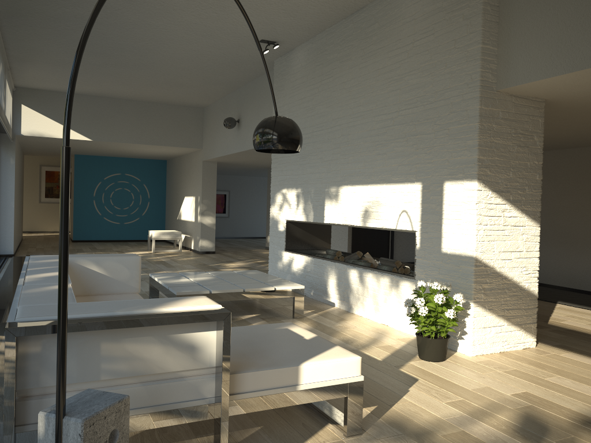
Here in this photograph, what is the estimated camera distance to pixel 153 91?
9.19 meters

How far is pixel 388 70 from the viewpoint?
4684 mm

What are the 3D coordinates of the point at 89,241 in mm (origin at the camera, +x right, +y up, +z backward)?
(-5205, -670, -12946)

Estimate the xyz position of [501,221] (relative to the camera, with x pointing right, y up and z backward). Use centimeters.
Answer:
(155, -5, -383)

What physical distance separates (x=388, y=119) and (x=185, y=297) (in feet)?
10.0

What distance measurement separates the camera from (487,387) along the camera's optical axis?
10.1 ft

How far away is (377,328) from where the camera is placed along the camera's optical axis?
14.9 feet

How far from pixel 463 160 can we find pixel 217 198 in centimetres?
1225

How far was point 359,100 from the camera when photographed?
509 cm

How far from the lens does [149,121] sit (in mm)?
10185

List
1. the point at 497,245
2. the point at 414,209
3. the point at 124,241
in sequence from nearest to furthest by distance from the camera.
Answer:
the point at 497,245
the point at 414,209
the point at 124,241

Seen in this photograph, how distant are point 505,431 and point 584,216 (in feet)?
17.2

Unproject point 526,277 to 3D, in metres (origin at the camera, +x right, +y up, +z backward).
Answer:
(1.79, -0.49, -3.97)

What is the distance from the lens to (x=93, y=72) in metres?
7.94

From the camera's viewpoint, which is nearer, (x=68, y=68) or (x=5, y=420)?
(x=5, y=420)

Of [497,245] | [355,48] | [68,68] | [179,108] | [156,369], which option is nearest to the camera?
[156,369]

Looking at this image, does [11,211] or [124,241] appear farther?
[124,241]

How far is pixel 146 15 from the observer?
547cm

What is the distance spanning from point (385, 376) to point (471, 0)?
276cm

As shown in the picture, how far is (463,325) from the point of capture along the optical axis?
12.4 feet

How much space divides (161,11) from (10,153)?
5407mm

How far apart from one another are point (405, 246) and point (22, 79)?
24.1ft
